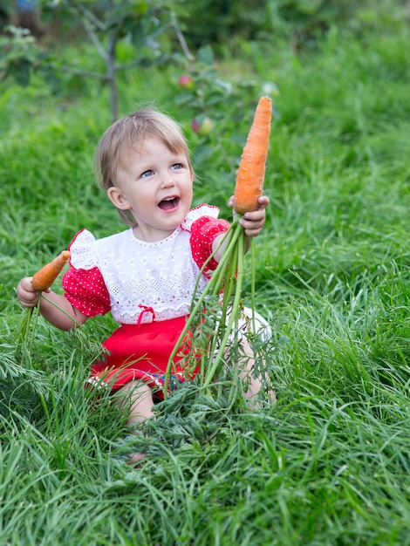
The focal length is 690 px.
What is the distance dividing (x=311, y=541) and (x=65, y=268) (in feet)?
6.09

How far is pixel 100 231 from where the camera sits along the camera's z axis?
3275mm

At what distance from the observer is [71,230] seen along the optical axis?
3.34 metres

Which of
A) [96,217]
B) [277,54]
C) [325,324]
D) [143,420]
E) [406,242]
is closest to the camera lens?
[143,420]

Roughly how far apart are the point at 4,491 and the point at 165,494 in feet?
1.31

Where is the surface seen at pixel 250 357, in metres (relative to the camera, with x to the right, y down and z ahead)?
(0.13, 0.24, 1.94)

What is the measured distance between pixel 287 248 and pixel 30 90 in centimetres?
318

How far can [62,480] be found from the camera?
178 centimetres

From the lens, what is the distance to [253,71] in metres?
5.70

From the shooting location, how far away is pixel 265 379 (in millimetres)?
1968

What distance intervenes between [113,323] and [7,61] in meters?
1.99

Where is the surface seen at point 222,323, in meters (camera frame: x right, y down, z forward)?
(0.05, 0.14, 1.92)

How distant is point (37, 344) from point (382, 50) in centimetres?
415

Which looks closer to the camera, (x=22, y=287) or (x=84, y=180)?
(x=22, y=287)

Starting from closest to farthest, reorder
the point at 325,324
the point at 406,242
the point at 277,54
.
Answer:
the point at 325,324 → the point at 406,242 → the point at 277,54

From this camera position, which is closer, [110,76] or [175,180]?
[175,180]

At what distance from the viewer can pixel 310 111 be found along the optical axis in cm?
453

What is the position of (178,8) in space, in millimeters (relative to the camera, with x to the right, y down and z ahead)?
(-144, -1432, 3721)

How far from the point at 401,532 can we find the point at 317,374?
676 mm

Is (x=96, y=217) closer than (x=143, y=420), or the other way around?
(x=143, y=420)

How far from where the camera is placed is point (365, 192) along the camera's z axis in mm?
3486

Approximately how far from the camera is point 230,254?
1873 mm

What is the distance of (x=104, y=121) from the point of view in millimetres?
4348
